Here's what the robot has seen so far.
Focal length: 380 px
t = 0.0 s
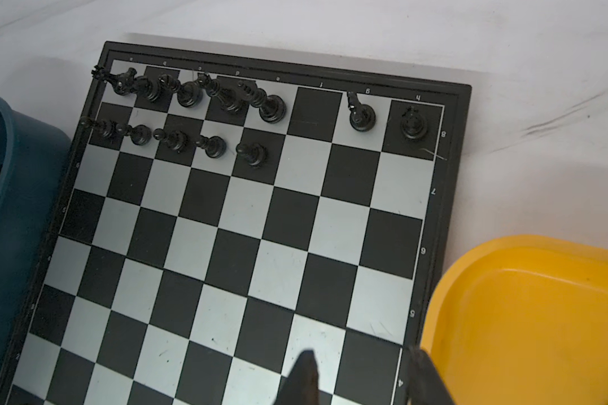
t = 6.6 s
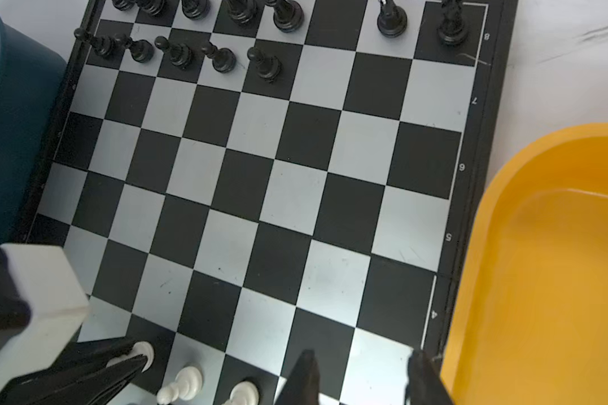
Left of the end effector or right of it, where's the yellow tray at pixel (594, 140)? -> Right.
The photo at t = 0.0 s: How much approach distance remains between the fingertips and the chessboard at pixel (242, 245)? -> Approximately 0.150 m.
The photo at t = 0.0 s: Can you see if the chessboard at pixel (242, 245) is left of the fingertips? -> yes
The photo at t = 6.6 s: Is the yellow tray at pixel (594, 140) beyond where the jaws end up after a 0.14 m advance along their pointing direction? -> no
